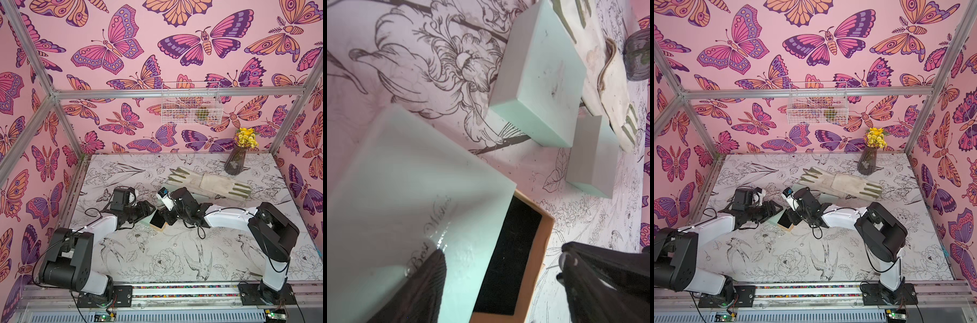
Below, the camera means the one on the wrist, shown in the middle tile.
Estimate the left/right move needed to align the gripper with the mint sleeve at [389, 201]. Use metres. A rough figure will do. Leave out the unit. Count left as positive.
0.05
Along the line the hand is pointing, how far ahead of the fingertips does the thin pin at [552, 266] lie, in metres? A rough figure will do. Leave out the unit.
0.09
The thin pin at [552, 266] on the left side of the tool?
No
